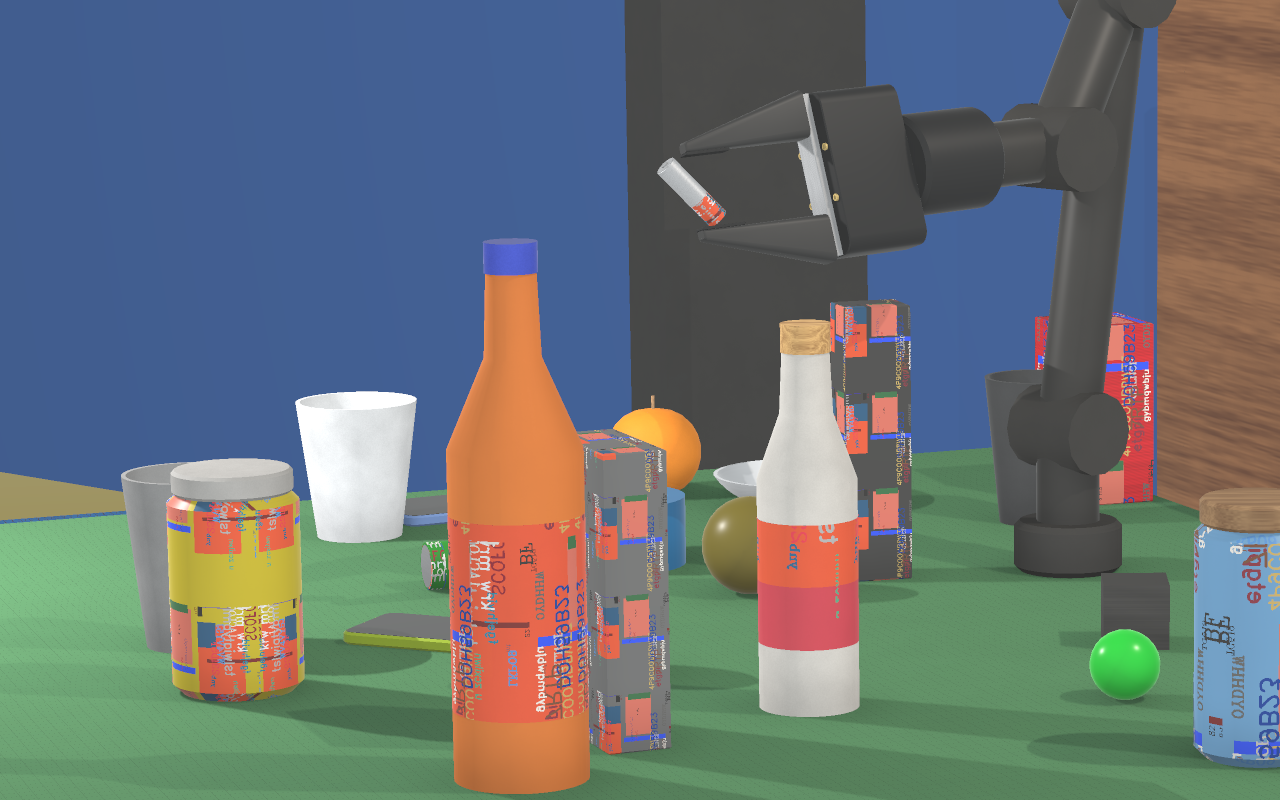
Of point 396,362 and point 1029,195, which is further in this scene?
point 396,362

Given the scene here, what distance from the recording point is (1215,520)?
223.2 cm

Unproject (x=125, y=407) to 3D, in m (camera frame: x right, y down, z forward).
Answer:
(-0.928, 0.014, 7.274)

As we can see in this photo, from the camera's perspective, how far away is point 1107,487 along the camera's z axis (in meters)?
3.054

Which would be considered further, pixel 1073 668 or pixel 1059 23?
pixel 1059 23

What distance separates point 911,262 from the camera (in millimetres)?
5988

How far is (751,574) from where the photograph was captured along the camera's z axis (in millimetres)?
2715

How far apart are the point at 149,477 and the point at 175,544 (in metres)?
0.188

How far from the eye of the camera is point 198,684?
8.032 feet

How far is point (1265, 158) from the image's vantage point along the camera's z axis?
10.415ft

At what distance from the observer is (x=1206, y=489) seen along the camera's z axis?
330.9 cm

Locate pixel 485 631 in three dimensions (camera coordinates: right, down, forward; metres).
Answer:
(-0.084, 0.127, 2.203)

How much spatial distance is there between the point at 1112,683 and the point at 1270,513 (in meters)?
0.217

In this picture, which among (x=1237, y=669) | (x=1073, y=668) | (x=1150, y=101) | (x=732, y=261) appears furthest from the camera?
(x=1150, y=101)

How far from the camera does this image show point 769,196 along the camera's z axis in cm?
418.6

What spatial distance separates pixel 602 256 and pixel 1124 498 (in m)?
3.399

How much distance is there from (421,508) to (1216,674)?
943mm
